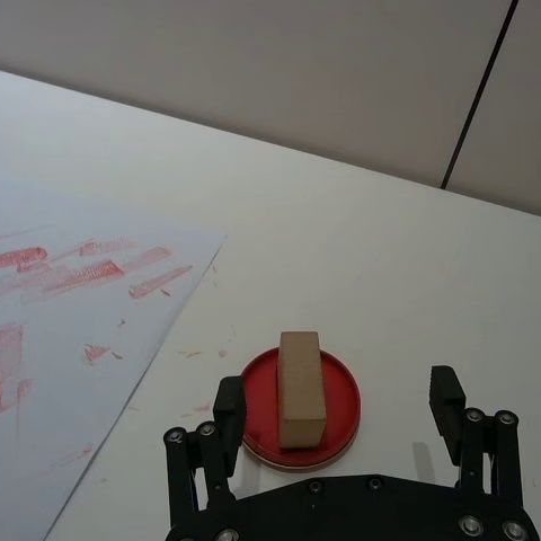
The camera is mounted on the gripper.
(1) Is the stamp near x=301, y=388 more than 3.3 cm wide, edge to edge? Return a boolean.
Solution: False
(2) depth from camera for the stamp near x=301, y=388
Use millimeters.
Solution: Approx. 194 mm
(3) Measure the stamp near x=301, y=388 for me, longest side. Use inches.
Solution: Approx. 2.1 in
